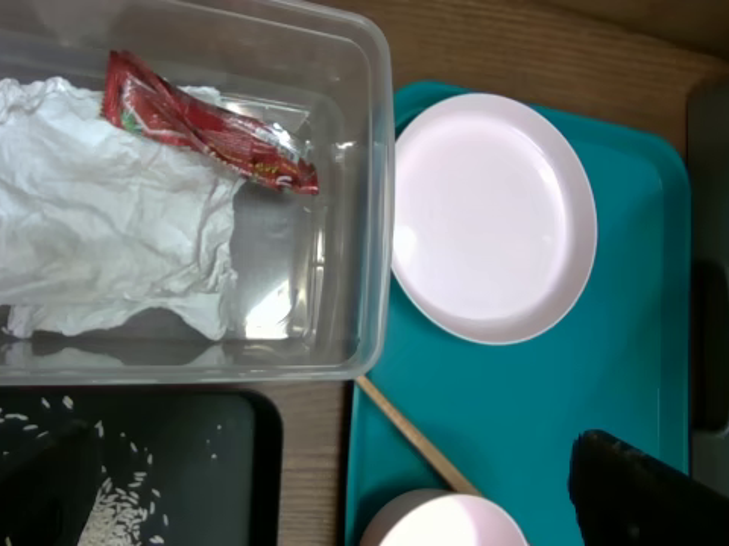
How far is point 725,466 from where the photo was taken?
43.2cm

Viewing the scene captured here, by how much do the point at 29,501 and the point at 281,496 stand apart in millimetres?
275

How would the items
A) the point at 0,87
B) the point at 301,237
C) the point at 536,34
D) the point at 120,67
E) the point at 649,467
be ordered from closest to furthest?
the point at 649,467 → the point at 0,87 → the point at 120,67 → the point at 301,237 → the point at 536,34

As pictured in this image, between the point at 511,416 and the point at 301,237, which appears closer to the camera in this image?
the point at 301,237

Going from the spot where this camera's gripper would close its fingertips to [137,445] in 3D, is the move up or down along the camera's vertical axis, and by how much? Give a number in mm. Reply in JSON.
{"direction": "down", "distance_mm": 71}

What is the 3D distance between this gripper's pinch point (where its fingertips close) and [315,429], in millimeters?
251

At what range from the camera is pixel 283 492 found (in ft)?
1.057

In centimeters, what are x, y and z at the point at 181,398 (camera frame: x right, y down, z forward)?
(-11.5, 7.9, 30.3)

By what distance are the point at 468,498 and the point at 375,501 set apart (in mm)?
66

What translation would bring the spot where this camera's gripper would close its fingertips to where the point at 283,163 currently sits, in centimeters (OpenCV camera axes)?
(-4.4, -10.2, 20.6)

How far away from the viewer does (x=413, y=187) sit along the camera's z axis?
0.370 m

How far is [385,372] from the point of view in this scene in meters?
0.352

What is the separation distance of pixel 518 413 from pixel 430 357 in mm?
88

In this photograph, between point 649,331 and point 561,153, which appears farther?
point 649,331

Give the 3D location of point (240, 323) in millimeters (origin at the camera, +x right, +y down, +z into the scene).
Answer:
(-81, 33, 320)

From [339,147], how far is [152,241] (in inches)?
5.65

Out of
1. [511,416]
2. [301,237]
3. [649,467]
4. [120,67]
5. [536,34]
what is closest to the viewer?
[649,467]

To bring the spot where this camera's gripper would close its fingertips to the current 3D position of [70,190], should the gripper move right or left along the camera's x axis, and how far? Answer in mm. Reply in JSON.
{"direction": "left", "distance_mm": 153}

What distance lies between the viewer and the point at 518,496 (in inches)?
15.04

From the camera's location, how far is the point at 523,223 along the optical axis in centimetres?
40.0

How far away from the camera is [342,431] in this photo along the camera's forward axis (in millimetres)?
340

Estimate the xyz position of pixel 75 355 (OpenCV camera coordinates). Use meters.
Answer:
(-0.161, 0.046, 0.265)

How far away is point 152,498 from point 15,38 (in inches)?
11.21

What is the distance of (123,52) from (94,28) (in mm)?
28

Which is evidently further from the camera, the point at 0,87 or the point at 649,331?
the point at 649,331

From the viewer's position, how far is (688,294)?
449 millimetres

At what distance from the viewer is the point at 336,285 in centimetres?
34.0
